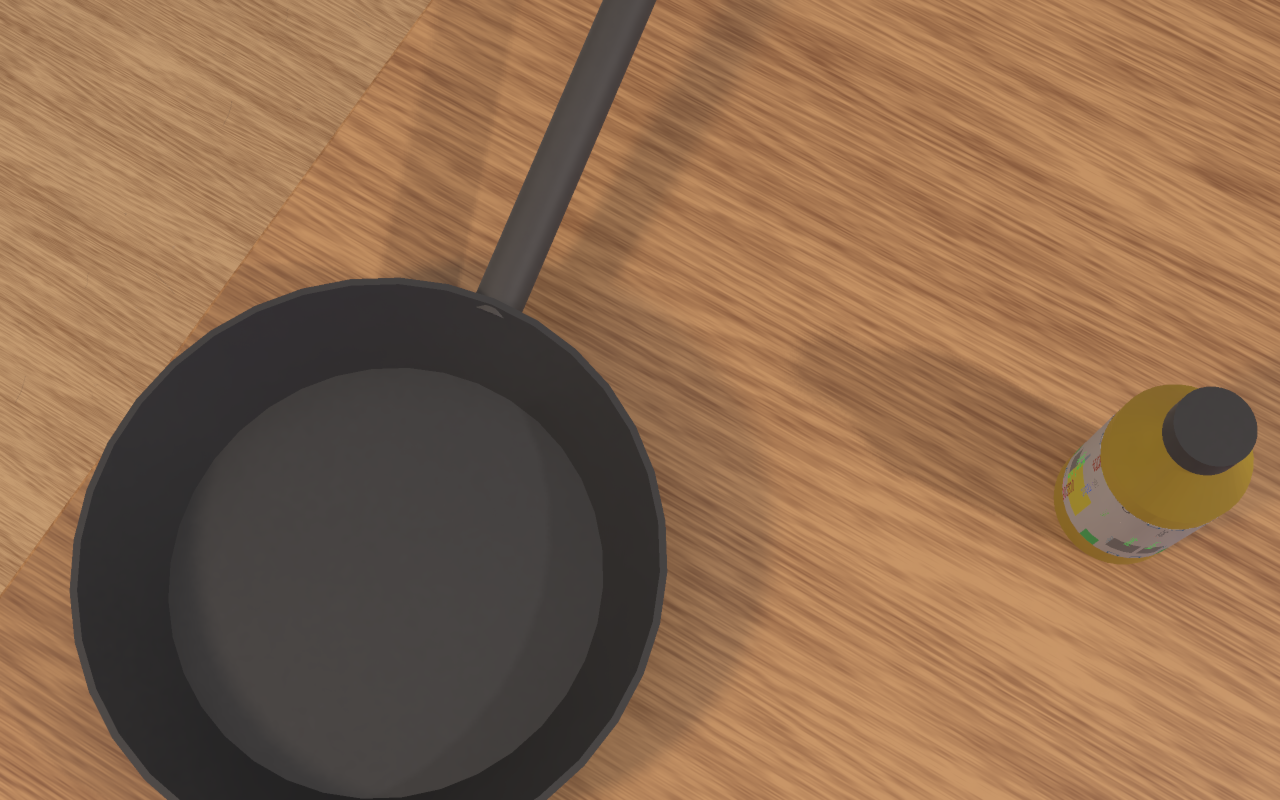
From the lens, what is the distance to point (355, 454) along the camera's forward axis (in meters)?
0.665

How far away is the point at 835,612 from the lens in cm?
64.7

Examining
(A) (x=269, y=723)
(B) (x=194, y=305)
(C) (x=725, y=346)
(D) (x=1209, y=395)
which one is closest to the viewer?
(D) (x=1209, y=395)

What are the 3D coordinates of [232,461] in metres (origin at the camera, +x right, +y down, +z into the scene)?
(-0.178, 0.027, 0.664)

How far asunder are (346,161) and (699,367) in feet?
0.633

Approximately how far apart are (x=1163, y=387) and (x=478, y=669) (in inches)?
11.77

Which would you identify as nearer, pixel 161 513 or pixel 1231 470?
pixel 1231 470

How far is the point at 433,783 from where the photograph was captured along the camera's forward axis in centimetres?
62.4

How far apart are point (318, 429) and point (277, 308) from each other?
0.059 metres

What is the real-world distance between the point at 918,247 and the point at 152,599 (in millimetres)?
371

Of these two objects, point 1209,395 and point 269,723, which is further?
point 269,723

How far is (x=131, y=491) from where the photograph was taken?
634 mm

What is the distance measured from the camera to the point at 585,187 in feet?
2.316

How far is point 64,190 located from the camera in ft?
4.529

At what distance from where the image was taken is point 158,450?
2.105ft

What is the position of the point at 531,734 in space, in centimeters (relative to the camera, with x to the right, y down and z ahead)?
(-4.5, 13.9, 62.9)

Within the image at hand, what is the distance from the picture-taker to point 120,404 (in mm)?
1321

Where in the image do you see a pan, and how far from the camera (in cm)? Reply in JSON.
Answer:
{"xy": [381, 531], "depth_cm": 65.5}
